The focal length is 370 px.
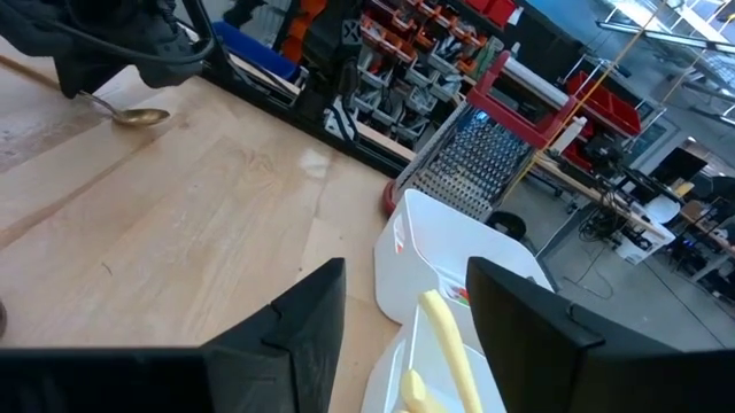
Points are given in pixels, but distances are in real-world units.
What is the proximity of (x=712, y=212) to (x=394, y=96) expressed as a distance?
487.5 centimetres

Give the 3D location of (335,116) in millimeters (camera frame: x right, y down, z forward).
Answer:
(-54, -154, 613)

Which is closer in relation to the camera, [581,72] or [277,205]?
[277,205]

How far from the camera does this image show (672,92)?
4509 millimetres

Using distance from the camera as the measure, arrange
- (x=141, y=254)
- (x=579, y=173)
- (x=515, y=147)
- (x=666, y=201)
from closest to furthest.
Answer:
(x=141, y=254), (x=515, y=147), (x=579, y=173), (x=666, y=201)

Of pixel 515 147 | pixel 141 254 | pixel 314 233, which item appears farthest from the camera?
pixel 515 147

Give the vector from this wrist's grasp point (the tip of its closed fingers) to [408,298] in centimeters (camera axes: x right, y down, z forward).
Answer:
(2.7, 6.6, 24.7)

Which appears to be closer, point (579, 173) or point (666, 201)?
point (579, 173)

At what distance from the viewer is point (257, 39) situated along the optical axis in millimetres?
2617

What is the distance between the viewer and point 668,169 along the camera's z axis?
439.5 cm

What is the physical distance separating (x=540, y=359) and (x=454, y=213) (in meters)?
0.386

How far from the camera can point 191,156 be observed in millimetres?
405

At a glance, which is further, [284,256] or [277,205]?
[277,205]

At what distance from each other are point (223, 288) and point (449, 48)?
2.059 m

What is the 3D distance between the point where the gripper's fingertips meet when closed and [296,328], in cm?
5.0

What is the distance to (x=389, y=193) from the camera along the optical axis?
54.6cm

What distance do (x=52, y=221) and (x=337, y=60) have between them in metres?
0.399

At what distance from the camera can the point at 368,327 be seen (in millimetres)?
348

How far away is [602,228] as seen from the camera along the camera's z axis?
3356 millimetres

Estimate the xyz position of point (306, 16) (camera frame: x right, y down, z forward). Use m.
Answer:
(-0.409, -1.268, 2.432)

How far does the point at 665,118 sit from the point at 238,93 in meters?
5.709

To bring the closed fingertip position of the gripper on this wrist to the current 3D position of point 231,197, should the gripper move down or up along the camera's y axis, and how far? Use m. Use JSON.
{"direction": "up", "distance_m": 0.031}

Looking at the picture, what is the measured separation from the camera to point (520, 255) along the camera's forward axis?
0.473 metres

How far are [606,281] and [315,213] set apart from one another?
3795 millimetres

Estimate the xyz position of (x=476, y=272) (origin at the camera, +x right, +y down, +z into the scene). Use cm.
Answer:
(2.8, 1.7, 9.8)

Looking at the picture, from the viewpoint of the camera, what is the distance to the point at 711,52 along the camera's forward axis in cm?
421.3

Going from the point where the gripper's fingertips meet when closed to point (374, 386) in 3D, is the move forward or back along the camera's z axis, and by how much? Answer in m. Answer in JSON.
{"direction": "forward", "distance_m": 0.161}
